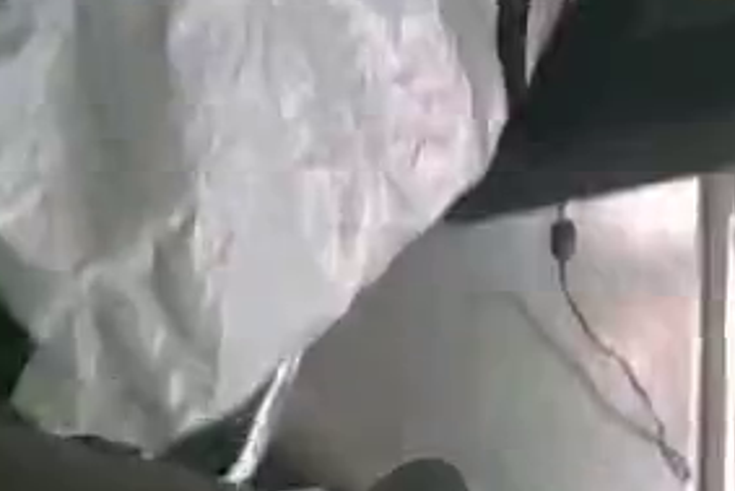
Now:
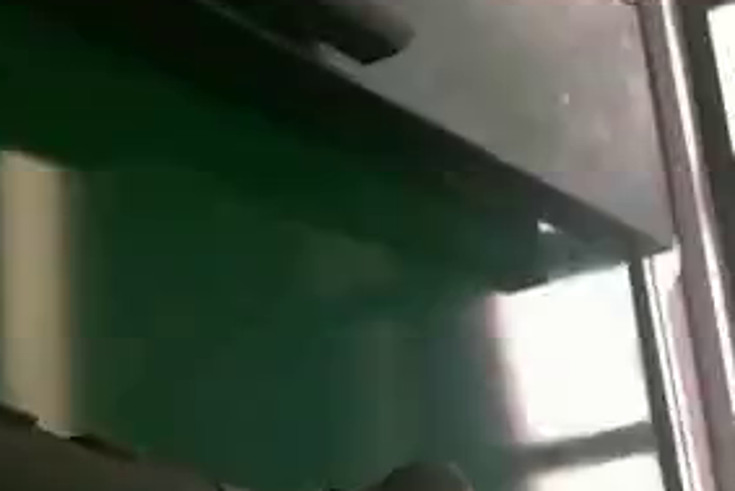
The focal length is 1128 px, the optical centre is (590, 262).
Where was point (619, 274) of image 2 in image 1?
out of view
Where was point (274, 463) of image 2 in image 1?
out of view
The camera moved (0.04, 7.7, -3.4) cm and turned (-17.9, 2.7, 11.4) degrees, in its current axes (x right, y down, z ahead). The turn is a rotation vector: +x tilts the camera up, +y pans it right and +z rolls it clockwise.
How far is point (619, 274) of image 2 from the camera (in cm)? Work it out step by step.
In image 1: out of view, so can't triangulate
Depth by eye ≈ 86.6 cm
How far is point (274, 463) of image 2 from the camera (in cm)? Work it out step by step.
In image 1: out of view, so can't triangulate
Depth by eye ≈ 45.5 cm
